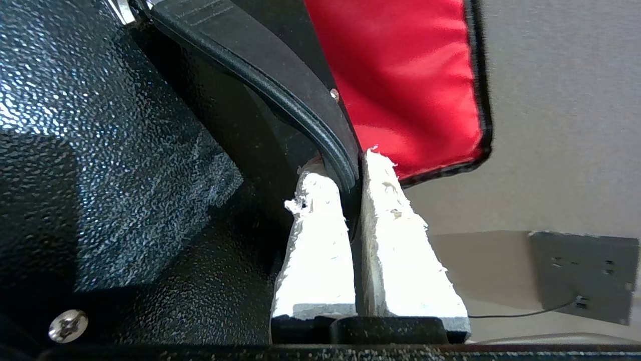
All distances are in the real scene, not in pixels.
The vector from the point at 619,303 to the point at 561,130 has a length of 28.7cm.
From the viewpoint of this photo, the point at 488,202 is 37.8cm away.
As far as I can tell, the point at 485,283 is 49.2cm from the camera.
